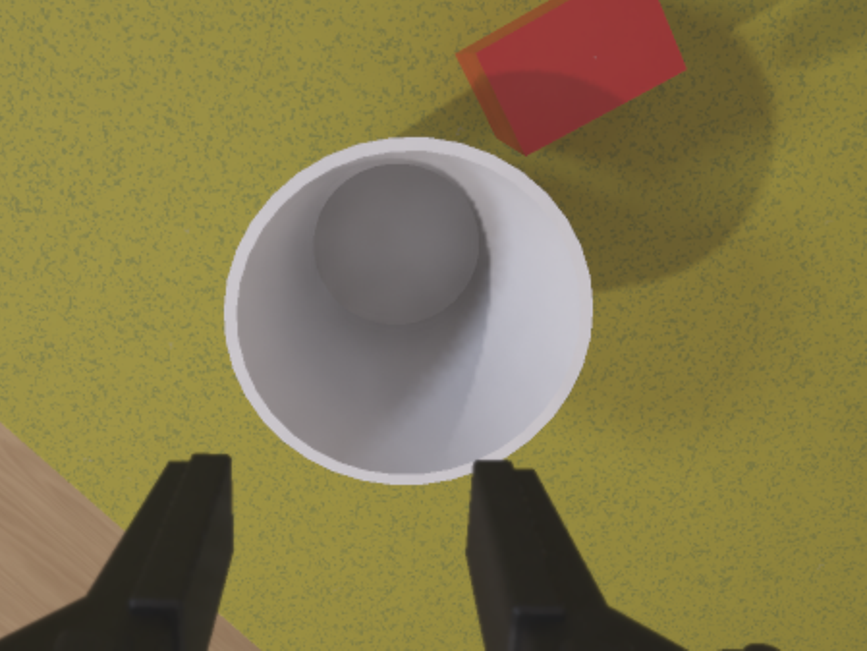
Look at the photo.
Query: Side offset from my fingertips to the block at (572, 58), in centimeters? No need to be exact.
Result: 6 centimeters right to line up with the block at (572, 58).
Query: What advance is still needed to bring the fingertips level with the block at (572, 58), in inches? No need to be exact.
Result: Still 4 inches.
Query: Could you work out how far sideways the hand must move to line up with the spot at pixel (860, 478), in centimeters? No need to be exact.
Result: Around 19 centimeters right.
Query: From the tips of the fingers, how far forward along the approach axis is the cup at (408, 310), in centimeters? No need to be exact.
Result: It's 15 centimeters.
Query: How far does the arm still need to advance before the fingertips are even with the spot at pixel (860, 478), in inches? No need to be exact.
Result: 6 inches forward.
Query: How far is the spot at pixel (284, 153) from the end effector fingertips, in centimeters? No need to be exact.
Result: 16 centimeters.
